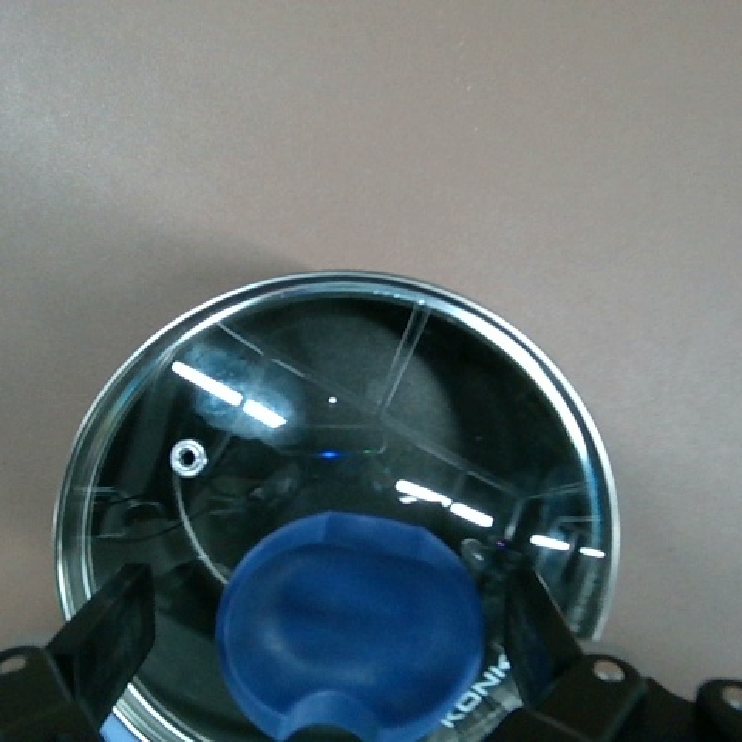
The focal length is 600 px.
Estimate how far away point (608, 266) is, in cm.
26.3
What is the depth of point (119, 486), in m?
0.189
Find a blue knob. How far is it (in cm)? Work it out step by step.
Pixel: (347, 617)
Opposite edges: (217, 624), (483, 629)
Span in the image = sqrt((483 - 217)**2 + (629 - 624)**2) = 266 px
True span ~ 5.9 cm
Distance from the camera = focal length * true span / span in the image = 600 * 5.9 / 266 = 13.3 cm
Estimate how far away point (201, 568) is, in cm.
21.0
